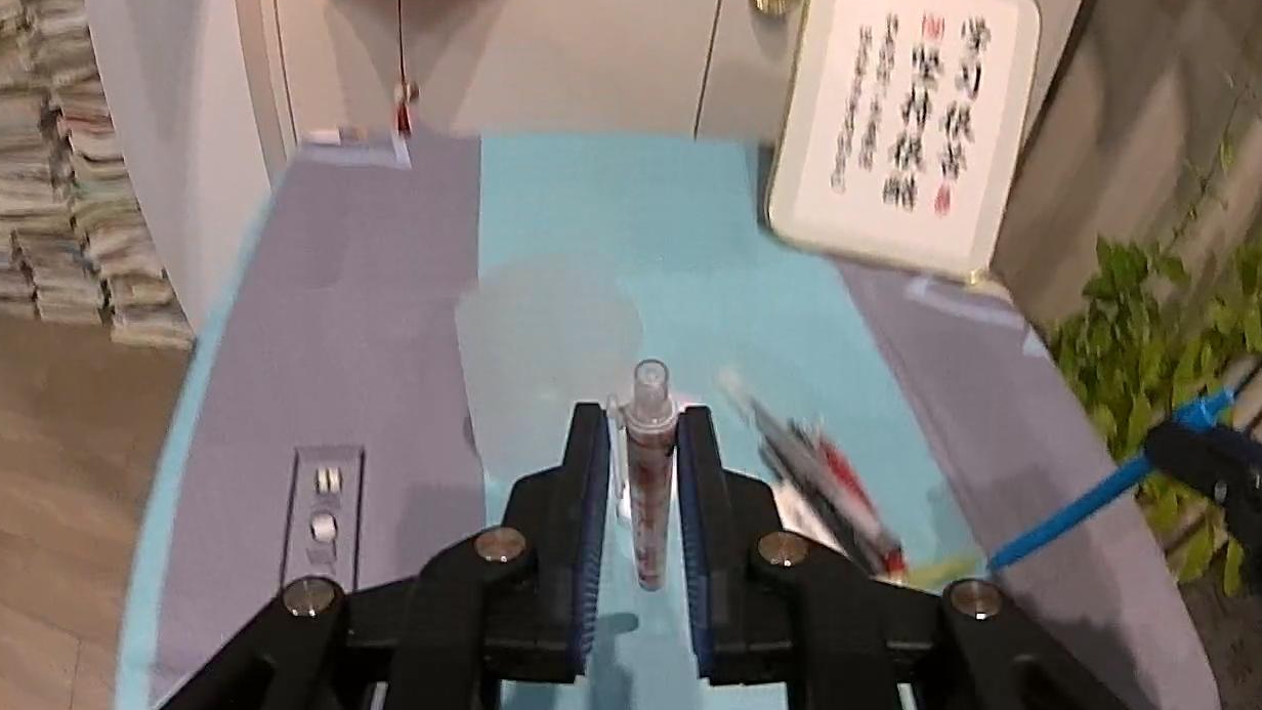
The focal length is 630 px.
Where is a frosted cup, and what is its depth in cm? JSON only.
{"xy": [547, 330], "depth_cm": 26.2}
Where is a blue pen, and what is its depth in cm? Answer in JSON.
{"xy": [1105, 487], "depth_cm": 18.1}
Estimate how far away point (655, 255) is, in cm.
43.8
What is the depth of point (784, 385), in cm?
36.4
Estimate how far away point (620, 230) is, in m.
0.45
